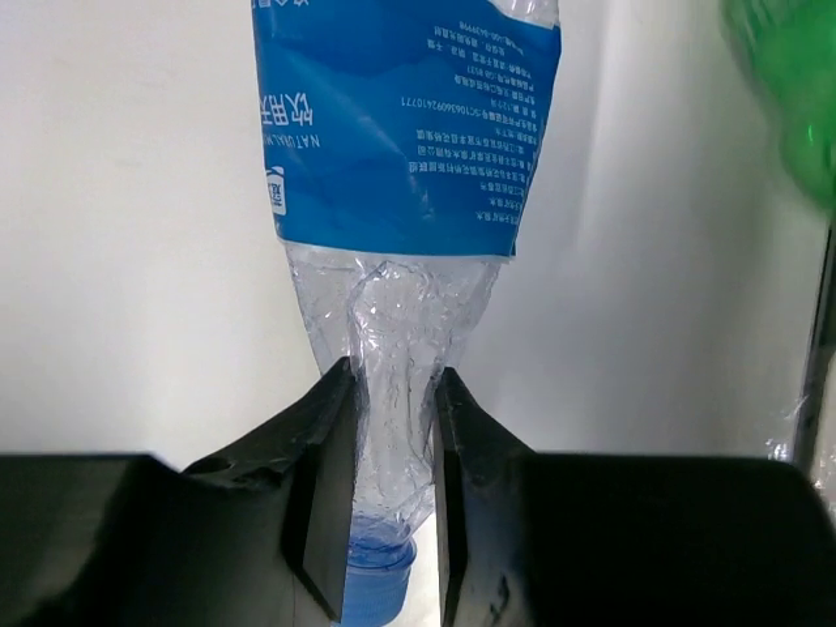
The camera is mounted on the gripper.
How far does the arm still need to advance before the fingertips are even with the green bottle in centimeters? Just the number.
13.3

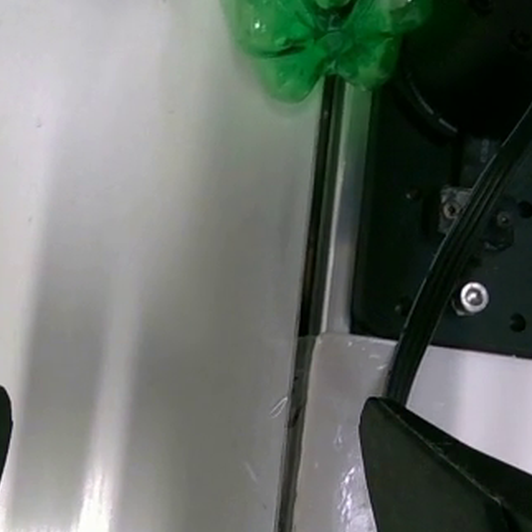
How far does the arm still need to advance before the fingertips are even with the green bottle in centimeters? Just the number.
12.7

